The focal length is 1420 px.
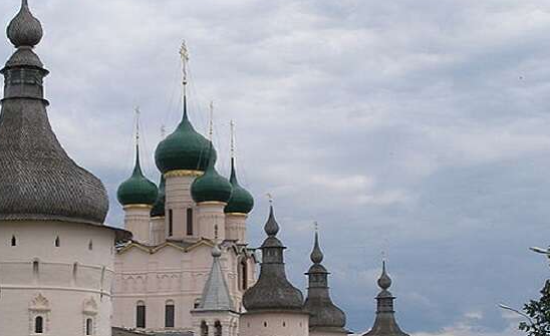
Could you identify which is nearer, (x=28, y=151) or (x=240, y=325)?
(x=28, y=151)

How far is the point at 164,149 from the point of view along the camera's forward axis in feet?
244

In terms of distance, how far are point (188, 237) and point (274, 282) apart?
559cm

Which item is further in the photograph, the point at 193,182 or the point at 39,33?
the point at 193,182

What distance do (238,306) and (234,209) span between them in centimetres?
612

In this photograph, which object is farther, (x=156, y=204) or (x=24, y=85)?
(x=156, y=204)

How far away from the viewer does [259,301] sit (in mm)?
70809

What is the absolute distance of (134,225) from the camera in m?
75.3

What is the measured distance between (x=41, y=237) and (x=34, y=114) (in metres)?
4.29

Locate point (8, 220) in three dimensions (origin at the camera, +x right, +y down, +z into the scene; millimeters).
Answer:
(-7757, 1517, 41067)

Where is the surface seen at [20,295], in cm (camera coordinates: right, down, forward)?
(-746, 373, 4130)

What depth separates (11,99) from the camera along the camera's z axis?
144 feet

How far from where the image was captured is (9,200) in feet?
136

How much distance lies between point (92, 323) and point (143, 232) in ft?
107

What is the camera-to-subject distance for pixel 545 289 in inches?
1722

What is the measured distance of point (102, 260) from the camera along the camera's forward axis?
43.4 meters

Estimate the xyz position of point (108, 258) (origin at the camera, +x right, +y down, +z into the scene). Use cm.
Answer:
(-515, 280, 4381)

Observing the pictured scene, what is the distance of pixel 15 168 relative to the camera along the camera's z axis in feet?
137

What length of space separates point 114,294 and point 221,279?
7809mm

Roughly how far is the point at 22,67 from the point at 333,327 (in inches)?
1524

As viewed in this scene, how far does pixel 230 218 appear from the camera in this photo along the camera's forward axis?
3036 inches
